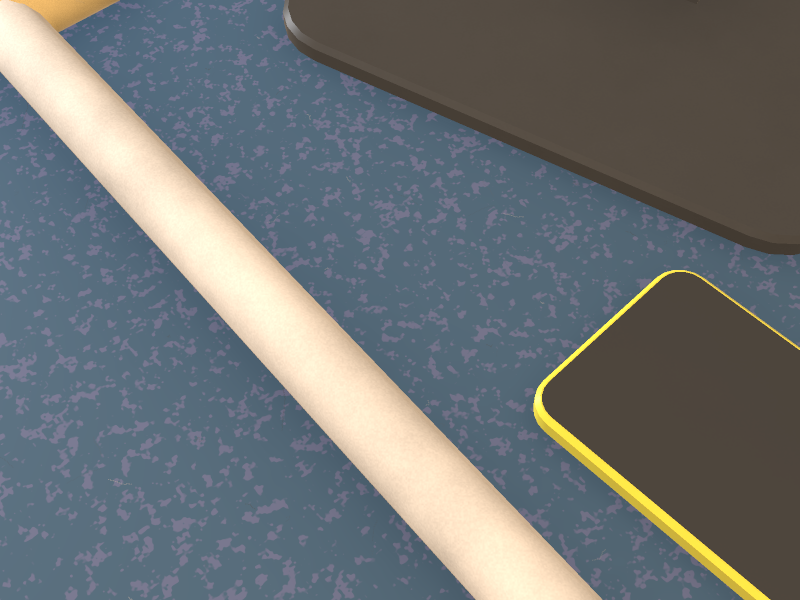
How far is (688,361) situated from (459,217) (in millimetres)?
93

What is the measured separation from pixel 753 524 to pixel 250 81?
0.777ft

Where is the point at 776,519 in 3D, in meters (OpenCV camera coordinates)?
(0.106, 0.062, 0.354)

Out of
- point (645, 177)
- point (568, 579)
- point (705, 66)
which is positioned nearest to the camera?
point (568, 579)

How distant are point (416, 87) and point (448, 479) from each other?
0.533 ft

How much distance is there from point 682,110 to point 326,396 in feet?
0.563

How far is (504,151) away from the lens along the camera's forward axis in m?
0.442

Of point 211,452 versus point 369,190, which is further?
point 369,190

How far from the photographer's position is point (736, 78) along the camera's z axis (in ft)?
1.468

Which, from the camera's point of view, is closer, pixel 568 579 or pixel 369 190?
pixel 568 579

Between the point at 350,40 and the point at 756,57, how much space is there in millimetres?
147

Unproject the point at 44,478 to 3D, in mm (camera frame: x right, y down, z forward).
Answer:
(-105, 53, 371)

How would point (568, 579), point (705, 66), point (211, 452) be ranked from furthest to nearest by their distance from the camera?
point (705, 66) > point (211, 452) > point (568, 579)

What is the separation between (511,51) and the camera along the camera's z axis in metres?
0.455

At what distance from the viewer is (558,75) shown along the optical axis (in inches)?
17.65

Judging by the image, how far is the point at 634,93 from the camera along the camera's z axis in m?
0.443

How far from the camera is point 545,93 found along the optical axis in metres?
0.443

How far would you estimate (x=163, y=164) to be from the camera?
40.6cm

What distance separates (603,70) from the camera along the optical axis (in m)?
0.450

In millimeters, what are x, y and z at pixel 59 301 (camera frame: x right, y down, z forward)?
(-110, 0, 406)

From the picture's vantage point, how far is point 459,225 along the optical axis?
423mm

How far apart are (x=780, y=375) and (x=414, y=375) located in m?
0.111
